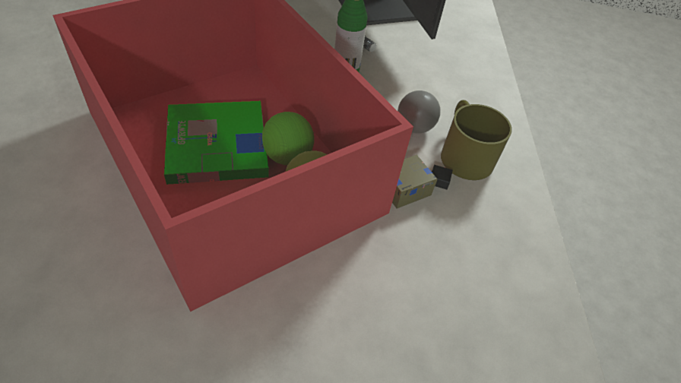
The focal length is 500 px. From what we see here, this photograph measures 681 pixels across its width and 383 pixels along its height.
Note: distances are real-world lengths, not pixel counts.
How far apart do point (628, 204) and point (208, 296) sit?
2015 mm

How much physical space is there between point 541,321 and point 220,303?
1.317 ft

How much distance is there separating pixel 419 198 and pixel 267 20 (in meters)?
0.373

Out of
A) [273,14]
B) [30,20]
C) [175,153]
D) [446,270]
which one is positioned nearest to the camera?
[446,270]

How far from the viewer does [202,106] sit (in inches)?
30.98

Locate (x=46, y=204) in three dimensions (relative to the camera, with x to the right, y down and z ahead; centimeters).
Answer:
(-39.6, 1.8, 67.2)

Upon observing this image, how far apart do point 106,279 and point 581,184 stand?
6.604 ft

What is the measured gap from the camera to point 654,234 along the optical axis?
1.987 meters

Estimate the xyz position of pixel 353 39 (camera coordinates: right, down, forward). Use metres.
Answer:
(0.023, -0.259, 0.850)

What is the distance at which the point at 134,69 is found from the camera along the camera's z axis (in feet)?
2.535

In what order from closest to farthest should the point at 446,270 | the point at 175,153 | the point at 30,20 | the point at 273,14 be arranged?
the point at 446,270 → the point at 175,153 → the point at 273,14 → the point at 30,20

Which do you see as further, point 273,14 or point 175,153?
point 273,14

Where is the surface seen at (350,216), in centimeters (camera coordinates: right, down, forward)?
(1.4, 3.4, 65.8)

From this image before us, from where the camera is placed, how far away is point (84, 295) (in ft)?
1.949

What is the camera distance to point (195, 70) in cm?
83.8

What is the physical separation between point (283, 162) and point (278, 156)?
0.012 m

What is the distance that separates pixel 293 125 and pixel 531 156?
0.403m

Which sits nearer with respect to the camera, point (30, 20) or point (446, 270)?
point (446, 270)

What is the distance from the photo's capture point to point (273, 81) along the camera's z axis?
870 mm

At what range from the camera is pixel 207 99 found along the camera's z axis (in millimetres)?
833

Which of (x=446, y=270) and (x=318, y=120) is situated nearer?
(x=446, y=270)

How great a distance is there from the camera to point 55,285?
1.966 ft

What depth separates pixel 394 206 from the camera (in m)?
0.727
